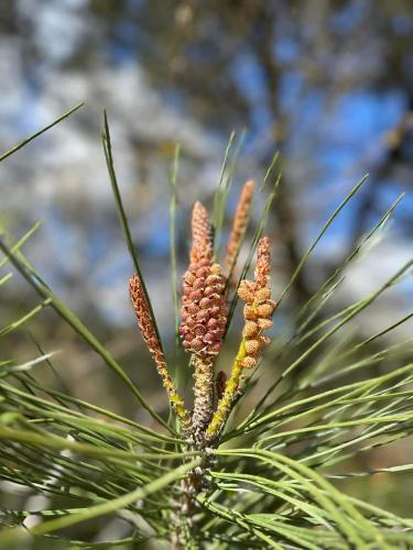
Q1. What would the cluster of pollen cones at 212,320 measure tip to tip in mm?
A1. 76 millimetres

Q2. Estimate the cluster of pollen cones at 212,320's real width, not how big it looks in the image. Use mm.
A2. 39 millimetres

